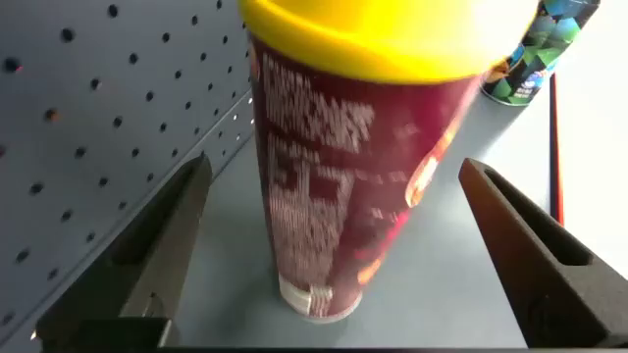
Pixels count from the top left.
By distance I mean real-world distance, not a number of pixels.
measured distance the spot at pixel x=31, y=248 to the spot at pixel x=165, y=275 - 13.2 cm
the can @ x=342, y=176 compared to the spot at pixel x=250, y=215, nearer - The can @ x=342, y=176
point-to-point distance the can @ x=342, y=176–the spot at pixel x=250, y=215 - 18.7 cm
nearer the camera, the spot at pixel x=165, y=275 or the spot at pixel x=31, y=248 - The spot at pixel x=165, y=275
